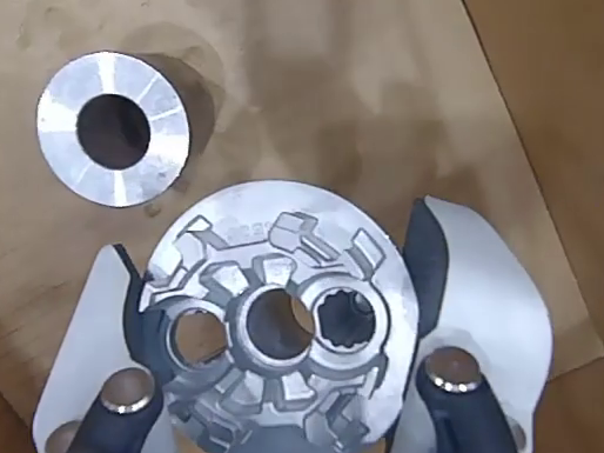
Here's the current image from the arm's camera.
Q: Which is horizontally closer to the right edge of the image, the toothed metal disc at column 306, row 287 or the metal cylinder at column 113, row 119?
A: The toothed metal disc
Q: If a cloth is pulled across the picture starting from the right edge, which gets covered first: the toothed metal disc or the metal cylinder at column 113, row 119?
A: The toothed metal disc
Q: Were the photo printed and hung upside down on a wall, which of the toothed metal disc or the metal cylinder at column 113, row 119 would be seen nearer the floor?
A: The metal cylinder
